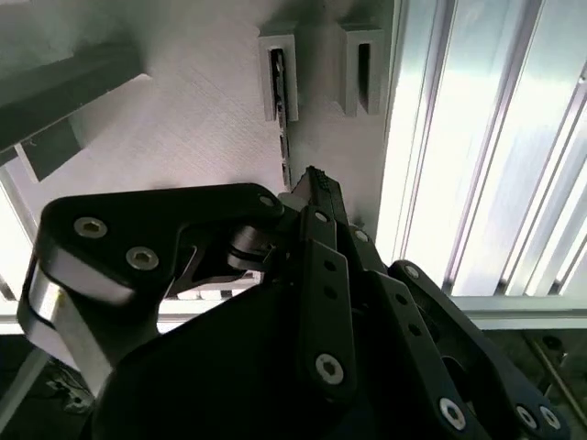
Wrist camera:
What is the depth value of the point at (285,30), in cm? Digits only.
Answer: 16.1
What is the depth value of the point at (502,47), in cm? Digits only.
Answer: 17.2
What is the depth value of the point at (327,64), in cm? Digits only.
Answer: 17.1
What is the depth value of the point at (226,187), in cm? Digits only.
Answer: 11.2
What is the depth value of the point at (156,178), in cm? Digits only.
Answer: 20.2
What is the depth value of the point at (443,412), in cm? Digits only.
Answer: 6.5
